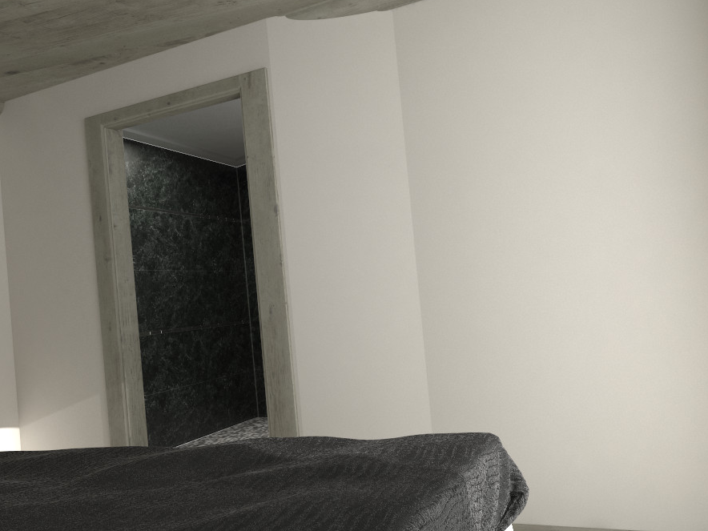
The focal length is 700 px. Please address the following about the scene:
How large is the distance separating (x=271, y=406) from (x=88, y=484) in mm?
2231

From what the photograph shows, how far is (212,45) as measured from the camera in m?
4.25

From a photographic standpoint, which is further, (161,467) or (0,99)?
(0,99)

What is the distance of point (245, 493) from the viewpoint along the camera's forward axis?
1498 mm

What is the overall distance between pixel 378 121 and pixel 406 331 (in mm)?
1126

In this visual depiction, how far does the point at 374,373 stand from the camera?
3749mm

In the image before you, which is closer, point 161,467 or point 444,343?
point 161,467

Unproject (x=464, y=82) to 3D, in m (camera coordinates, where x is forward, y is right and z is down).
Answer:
(3.50, 0.56, -0.92)

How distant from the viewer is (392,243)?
12.2 ft

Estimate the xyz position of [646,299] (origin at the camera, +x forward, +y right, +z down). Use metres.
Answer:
(3.01, 1.32, 0.16)

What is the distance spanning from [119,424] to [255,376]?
336 centimetres

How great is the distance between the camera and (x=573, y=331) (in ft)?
10.5

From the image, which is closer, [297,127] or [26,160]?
[297,127]

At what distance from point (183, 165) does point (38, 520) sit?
238 inches

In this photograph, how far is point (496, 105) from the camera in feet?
11.2

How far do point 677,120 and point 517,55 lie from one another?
841mm

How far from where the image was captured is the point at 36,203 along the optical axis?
5126mm

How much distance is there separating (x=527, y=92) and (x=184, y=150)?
457 centimetres

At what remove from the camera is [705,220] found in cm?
287

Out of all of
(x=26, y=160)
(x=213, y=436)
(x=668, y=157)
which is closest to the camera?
(x=668, y=157)

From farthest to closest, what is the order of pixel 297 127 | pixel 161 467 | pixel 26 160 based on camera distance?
1. pixel 26 160
2. pixel 297 127
3. pixel 161 467

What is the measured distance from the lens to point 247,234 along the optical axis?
8034 millimetres

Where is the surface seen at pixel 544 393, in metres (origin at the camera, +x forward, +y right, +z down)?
(3.28, 0.91, 0.62)
